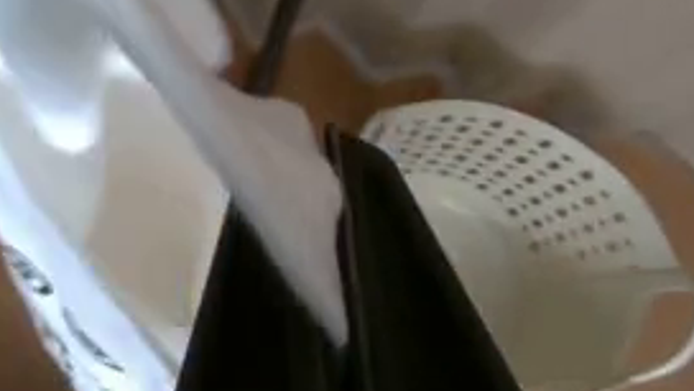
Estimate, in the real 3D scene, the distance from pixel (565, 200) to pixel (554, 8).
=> Roughly 0.27 m.
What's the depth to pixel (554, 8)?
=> Roughly 1.16 m.
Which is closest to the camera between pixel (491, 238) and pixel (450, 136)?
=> Pixel (450, 136).
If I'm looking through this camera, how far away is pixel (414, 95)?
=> Roughly 1.47 m.
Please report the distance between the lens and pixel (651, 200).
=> Roughly 1.53 m.
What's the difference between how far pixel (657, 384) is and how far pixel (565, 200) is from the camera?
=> Roughly 0.22 m.
